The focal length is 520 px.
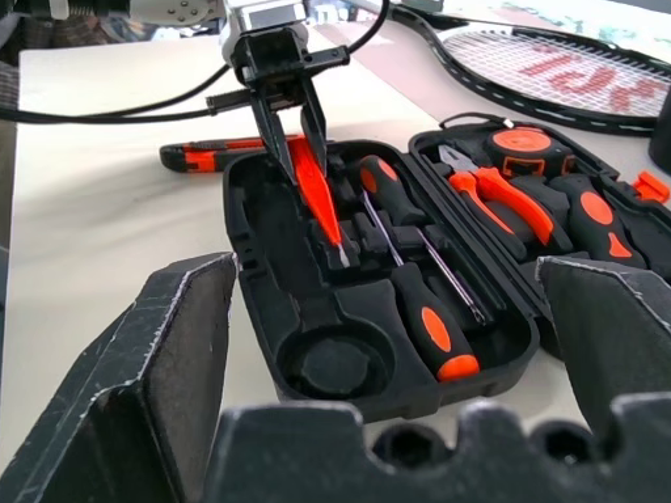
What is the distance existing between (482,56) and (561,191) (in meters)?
0.360

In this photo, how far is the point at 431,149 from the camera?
17.33 inches

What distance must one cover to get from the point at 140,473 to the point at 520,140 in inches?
16.16

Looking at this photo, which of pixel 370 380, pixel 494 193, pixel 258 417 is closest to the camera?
pixel 258 417

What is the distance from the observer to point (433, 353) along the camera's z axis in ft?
0.845

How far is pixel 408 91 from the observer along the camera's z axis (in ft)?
1.925

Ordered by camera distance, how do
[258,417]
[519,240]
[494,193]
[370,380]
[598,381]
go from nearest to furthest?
1. [258,417]
2. [598,381]
3. [370,380]
4. [519,240]
5. [494,193]

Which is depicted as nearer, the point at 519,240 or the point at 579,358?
the point at 579,358

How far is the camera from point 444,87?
596mm

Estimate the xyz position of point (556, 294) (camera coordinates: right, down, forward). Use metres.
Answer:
(0.041, 0.008, 0.096)

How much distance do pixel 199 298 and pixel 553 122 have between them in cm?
51.9

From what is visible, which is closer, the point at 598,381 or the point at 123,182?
the point at 598,381

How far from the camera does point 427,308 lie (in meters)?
0.278

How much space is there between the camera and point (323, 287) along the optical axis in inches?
12.38

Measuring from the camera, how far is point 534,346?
0.249m

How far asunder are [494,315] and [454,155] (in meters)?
0.173

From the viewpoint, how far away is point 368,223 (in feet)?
1.133

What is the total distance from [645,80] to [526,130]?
0.282 m

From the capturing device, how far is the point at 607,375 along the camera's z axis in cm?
7.7

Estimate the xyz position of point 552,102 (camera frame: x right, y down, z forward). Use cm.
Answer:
(21.9, -15.1, 51.7)

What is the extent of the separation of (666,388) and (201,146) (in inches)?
16.20

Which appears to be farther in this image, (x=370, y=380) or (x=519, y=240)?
(x=519, y=240)

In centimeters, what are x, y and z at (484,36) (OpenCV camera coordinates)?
(21.2, -30.7, 73.2)
